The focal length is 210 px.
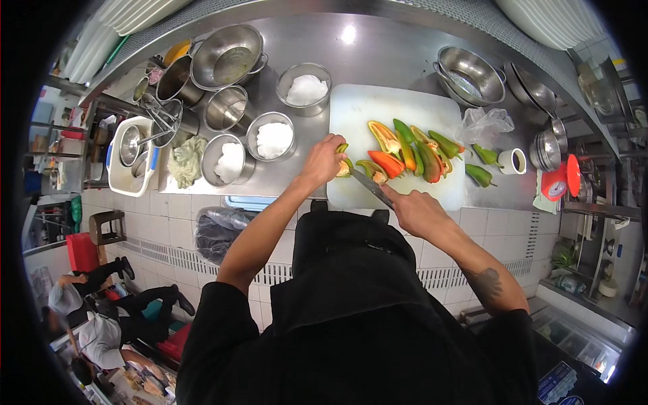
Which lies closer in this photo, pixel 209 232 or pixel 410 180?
pixel 410 180

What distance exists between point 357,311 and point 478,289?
242 mm

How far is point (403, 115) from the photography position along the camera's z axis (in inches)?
20.11

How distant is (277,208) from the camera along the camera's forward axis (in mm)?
362

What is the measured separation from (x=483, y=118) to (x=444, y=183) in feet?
0.701

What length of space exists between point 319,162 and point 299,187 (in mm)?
64

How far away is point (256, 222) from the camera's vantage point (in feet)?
1.138

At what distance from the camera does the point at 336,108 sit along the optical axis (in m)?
0.507

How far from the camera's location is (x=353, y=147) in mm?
514

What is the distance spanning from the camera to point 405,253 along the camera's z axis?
466 millimetres

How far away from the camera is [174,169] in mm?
515

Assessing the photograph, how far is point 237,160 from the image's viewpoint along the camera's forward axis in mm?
516

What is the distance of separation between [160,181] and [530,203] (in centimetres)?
139.7

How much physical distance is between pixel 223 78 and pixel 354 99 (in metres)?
0.405

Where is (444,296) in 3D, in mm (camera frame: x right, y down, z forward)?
(856, 729, 1458)

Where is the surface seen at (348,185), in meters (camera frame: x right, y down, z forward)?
(0.021, -0.055, 0.518)

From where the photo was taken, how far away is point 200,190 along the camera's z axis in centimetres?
53.7

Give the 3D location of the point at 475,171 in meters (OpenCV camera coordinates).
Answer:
(0.397, -0.105, 0.513)

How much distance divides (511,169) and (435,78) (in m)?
0.383

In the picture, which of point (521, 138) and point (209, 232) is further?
point (209, 232)
